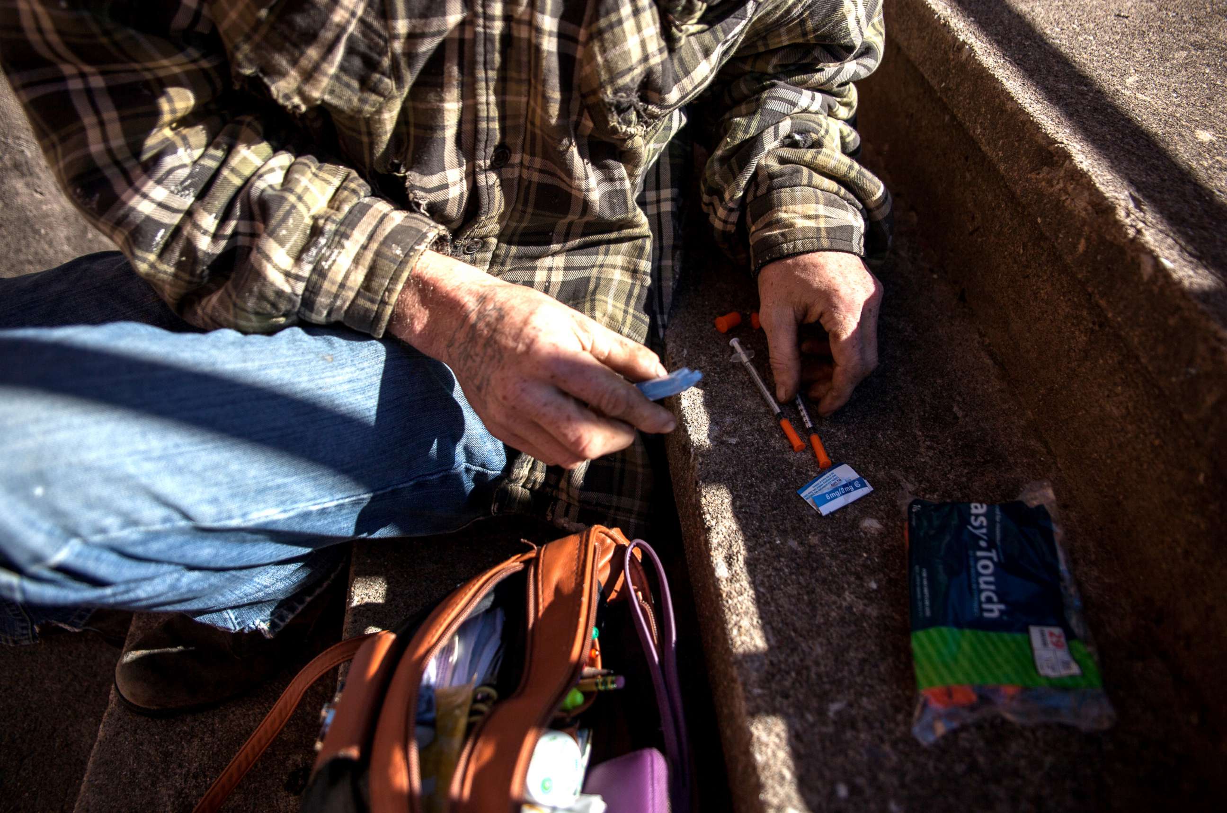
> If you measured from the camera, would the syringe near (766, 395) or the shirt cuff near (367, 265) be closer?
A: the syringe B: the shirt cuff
B
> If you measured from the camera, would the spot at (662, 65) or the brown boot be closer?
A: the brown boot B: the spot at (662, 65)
B
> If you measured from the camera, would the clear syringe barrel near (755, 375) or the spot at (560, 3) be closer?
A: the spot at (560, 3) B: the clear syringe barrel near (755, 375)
A
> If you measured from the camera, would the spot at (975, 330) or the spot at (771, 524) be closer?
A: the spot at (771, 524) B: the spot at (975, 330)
A
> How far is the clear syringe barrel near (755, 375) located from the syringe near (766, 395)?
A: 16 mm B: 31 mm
A
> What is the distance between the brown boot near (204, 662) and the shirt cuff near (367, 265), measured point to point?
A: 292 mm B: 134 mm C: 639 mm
A
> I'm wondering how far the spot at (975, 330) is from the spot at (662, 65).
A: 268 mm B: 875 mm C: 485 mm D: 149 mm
A
